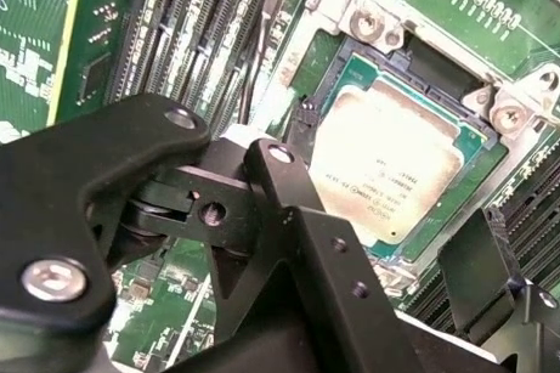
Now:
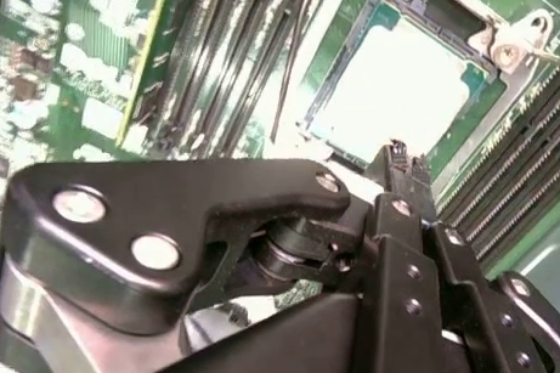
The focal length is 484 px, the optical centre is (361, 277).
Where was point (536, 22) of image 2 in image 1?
[545, 77]
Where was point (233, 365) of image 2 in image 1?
on the gripper
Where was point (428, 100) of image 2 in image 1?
[414, 168]
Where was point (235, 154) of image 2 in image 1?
hidden
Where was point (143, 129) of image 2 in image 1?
hidden
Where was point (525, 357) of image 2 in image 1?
on the gripper
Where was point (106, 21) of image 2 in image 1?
[17, 77]
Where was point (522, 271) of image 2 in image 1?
hidden
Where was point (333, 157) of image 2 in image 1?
hidden
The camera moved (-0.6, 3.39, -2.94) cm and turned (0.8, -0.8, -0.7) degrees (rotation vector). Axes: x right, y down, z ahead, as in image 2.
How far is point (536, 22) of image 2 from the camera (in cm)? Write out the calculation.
Match in image 1: (545, 77)
Lens distortion: small
Corrected for the turn = (545, 77) rotated by (-0.8, 0.8, 0.7) degrees = (554, 86)
Shift in y = 86 - 22 = 64 px
Pixels from centre = 86 - 277 = -191 px
Depth = (focal length * move down - pixels from centre * move ahead) / shift = (484 * 3.39 - (-191) * (-2.94)) / 64 = (1640.76 - 561.54) / 64 = 1079.22 / 64 = 16.9 cm
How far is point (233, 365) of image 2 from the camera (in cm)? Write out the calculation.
Match in image 1: it moves with the camera, so can't triangulate
Depth by eye ≈ 6.7 cm
